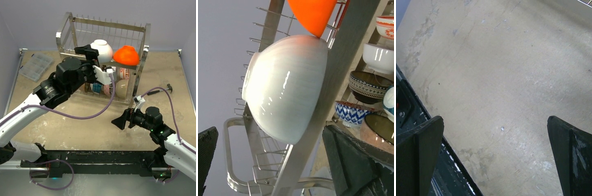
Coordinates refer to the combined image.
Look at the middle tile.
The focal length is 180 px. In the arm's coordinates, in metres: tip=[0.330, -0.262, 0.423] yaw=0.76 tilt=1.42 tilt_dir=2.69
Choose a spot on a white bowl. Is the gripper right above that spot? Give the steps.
White bowl: at (287, 87)
Going straight down, the gripper lands at: (293, 130)
Offset right in the image ≈ 0.019 m (measured parallel to the ground, though from here the point appears left of the landing spot)
Offset up in the image ≈ 0.032 m
Image right, in the arm's axes = (cos(yaw), sin(yaw)) = (cos(0.76), sin(0.76)) = (0.725, 0.689)
Image up, in the arm's axes = (-sin(yaw), cos(yaw)) = (-0.689, 0.725)
Move = offset right × image right + offset up × image up = 0.019 × (0.725, 0.689) + 0.032 × (-0.689, 0.725) = (-0.008, 0.036) m
Goal = tip + move = (0.330, -0.262) + (-0.008, 0.036) = (0.322, -0.226) m
Length of the move = √((-0.008)² + 0.036²) = 0.037 m
Lined up (within 0.02 m)? 0.037 ≥ 0.02, so no
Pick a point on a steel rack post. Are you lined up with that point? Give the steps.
Steel rack post: at (348, 61)
Going straight down, the gripper lands at: (293, 130)
Offset right in the image ≈ 0.033 m
Offset up in the image ≈ 0.064 m
Image right, in the arm's axes = (cos(yaw), sin(yaw)) = (cos(0.76), sin(0.76)) = (0.725, 0.689)
Image up, in the arm's axes = (-sin(yaw), cos(yaw)) = (-0.689, 0.725)
Move = offset right × image right + offset up × image up = 0.033 × (0.725, 0.689) + 0.064 × (-0.689, 0.725) = (-0.020, 0.069) m
Goal = tip + move = (0.330, -0.262) + (-0.020, 0.069) = (0.310, -0.193) m
Length of the move = √((-0.020)² + 0.069²) = 0.072 m
Lined up (within 0.02 m)? 0.072 ≥ 0.02, so no
